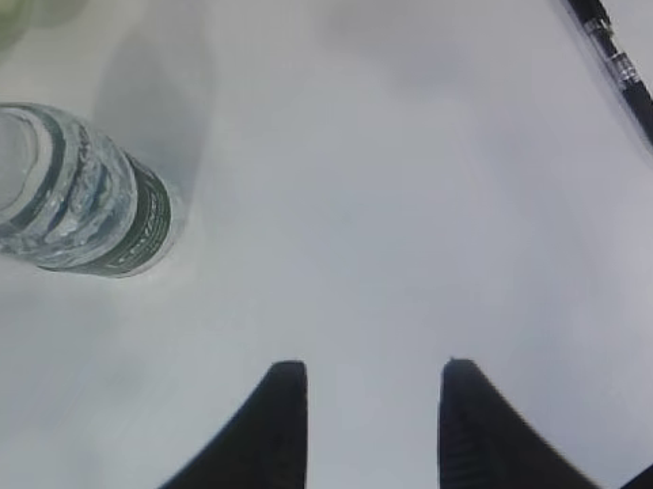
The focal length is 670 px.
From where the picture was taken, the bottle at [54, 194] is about 24.2 centimeters away.
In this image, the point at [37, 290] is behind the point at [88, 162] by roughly 11.7 centimeters.
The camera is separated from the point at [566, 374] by 35.7 centimeters.
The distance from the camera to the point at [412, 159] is 37.1 centimeters.
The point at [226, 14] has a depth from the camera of 38.2 centimeters.
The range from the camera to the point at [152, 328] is 36.7 centimeters.
